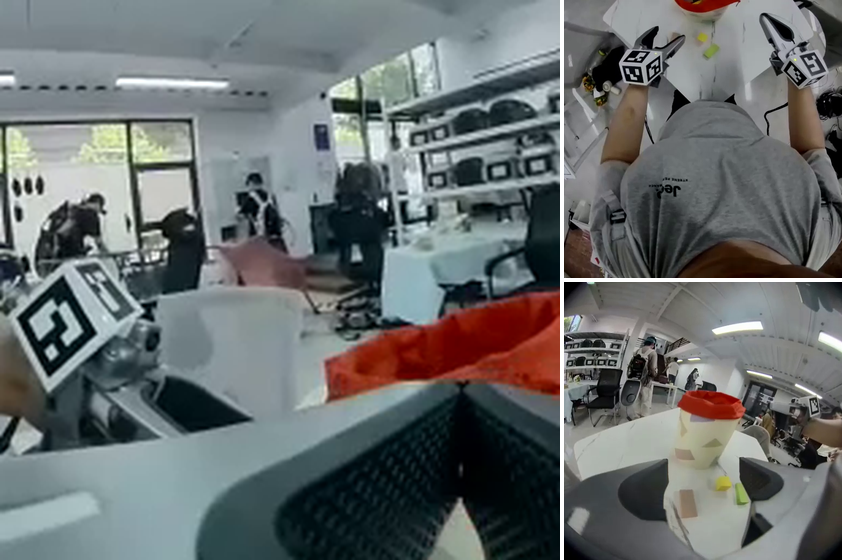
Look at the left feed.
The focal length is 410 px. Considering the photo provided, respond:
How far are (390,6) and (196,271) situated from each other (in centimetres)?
302.9

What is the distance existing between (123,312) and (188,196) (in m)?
6.06

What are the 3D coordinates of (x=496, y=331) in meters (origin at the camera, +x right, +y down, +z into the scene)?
(0.181, 0.052, 0.327)

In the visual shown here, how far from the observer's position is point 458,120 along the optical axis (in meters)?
2.97

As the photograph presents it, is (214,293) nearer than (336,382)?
No

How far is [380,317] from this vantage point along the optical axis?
3347mm

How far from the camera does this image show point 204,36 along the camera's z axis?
3.96 meters

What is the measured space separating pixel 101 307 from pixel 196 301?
0.74 metres

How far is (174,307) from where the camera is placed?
3.589ft

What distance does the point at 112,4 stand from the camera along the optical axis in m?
3.15

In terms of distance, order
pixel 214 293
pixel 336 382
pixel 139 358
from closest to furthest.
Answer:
pixel 336 382, pixel 139 358, pixel 214 293

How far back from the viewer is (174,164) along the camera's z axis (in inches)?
238.21

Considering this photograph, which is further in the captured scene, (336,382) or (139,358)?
(139,358)

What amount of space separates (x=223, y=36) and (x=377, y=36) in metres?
1.66

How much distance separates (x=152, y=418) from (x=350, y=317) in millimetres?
3338

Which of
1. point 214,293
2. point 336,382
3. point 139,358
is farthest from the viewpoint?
point 214,293

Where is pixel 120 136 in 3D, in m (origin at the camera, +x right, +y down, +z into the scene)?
(-2.296, -1.840, 5.792)

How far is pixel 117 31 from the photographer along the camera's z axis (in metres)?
3.69

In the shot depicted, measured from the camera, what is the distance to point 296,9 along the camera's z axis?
3.42 m

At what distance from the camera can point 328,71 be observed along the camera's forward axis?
4.61m

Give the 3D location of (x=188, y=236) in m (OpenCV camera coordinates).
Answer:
(-0.489, -0.217, 2.315)

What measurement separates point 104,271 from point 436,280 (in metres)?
2.19
